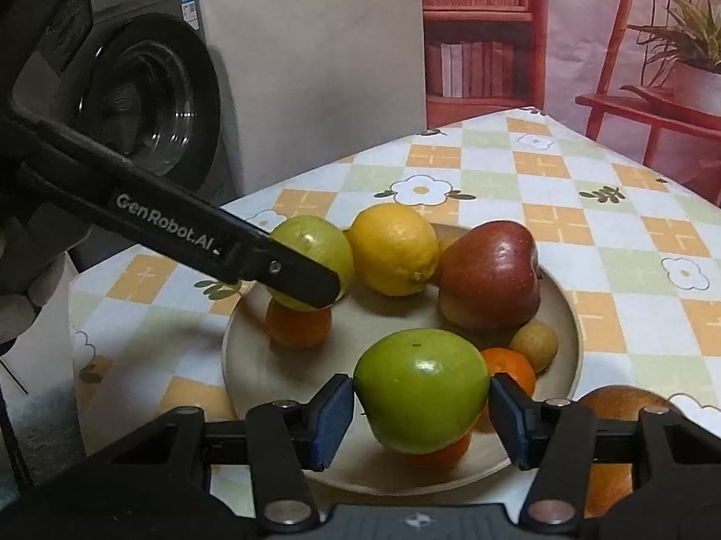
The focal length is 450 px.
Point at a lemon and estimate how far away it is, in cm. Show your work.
Location: (392, 243)
Edges: (383, 204), (406, 295)
Apparent size = √((406 - 383)² + (295 - 204)²) = 94 px
True size ≈ 5.6 cm
Distance from the camera = focal length × true size / apparent size = 450 × 5.6 / 94 = 26.8 cm
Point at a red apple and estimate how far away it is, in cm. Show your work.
Location: (489, 270)
Edges: (484, 224), (491, 328)
Apparent size = √((491 - 484)² + (328 - 224)²) = 104 px
True size ≈ 5.6 cm
Distance from the camera = focal length × true size / apparent size = 450 × 5.6 / 104 = 24.2 cm
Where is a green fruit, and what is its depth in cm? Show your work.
Location: (419, 381)
Edges: (366, 412), (484, 362)
Apparent size = √((484 - 366)² + (412 - 362)²) = 128 px
True size ≈ 3.9 cm
Distance from the camera = focal length × true size / apparent size = 450 × 3.9 / 128 = 13.7 cm
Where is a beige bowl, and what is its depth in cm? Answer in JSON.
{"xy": [262, 371], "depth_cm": 23.4}
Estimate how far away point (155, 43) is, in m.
0.79
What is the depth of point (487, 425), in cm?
20.6
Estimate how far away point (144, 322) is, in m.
0.27
